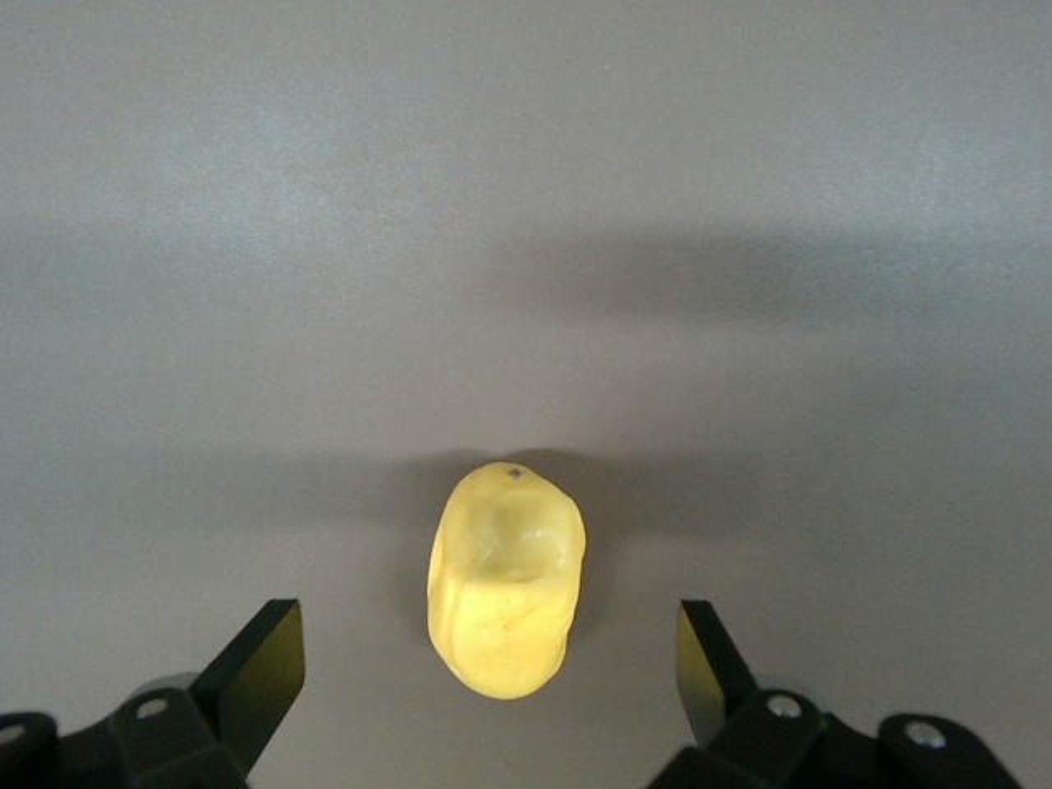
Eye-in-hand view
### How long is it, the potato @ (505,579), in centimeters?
Maybe 8.3 cm.

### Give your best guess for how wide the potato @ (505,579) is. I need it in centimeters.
Just about 5.6 cm.

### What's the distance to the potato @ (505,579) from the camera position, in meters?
The camera is 0.215 m from the potato @ (505,579).

